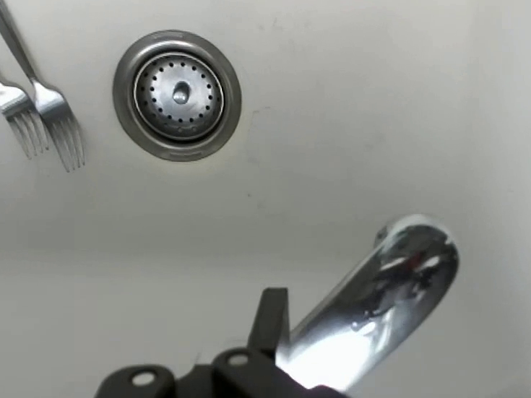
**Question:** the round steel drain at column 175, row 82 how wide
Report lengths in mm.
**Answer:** 113 mm.

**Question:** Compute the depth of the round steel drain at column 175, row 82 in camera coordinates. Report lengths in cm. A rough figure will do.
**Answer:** 48 cm.

